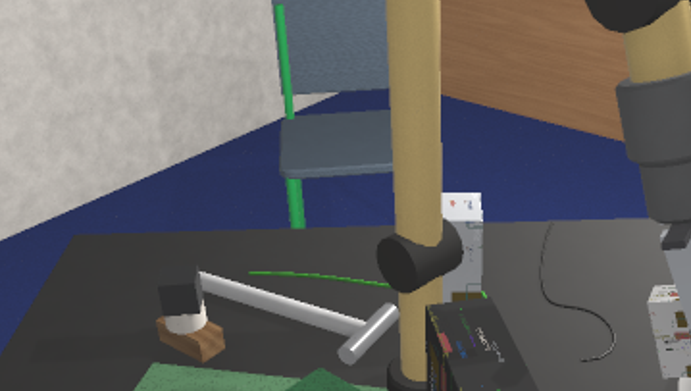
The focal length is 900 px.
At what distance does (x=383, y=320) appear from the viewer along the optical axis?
3.812 ft

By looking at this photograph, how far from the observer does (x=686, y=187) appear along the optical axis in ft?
2.150

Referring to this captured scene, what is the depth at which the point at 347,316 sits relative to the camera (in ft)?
3.843

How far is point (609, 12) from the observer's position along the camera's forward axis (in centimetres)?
64.9

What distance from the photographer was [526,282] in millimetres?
1263

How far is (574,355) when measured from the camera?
3.626 feet

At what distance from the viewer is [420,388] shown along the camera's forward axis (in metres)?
1.012

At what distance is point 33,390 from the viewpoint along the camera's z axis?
3.660 feet
